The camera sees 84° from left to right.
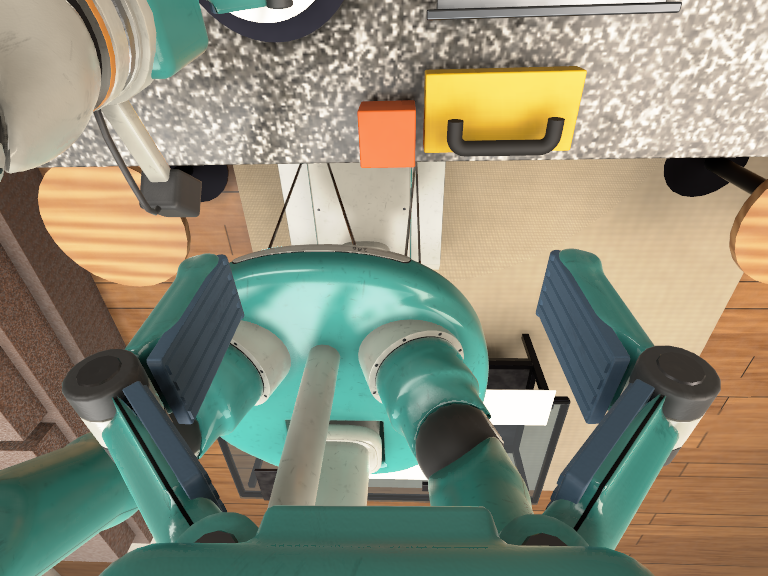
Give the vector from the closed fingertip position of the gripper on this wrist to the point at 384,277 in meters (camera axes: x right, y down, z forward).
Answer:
(0.000, -0.013, 0.477)

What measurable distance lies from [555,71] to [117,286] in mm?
1877

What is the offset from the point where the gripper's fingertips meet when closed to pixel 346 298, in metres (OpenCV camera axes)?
(-0.056, 0.017, 0.488)

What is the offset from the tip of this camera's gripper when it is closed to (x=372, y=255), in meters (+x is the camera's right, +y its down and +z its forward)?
(-0.018, -0.046, 0.498)

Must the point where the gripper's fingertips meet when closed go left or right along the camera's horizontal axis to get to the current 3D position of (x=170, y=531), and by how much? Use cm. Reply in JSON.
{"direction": "left", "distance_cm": 3.8}

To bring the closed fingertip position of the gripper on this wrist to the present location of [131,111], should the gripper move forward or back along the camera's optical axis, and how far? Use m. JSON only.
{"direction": "forward", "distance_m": 0.066}

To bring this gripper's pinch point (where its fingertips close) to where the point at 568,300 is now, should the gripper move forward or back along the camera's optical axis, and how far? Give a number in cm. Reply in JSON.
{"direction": "back", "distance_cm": 2.3}

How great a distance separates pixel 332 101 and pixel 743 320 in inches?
79.83

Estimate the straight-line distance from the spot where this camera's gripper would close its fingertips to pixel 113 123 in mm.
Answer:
164

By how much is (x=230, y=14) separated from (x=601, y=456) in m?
0.49

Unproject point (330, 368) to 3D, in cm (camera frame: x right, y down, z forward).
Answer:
(-8.0, 12.0, 64.0)

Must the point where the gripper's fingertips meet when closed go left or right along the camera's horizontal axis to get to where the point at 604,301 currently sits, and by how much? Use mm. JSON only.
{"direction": "right", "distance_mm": 53}

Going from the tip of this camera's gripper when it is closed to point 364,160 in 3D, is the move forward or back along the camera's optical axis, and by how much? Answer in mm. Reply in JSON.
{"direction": "forward", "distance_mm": 331}

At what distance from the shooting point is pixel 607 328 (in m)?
0.10

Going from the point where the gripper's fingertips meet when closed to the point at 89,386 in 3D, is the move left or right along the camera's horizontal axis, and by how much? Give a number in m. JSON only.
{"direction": "left", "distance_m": 0.062}

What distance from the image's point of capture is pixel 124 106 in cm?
19.7

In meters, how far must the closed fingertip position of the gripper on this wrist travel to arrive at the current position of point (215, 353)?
0.06

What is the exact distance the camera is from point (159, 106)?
490 mm

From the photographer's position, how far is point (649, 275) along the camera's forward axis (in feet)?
5.36

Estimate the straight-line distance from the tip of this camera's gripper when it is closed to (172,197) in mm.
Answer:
156
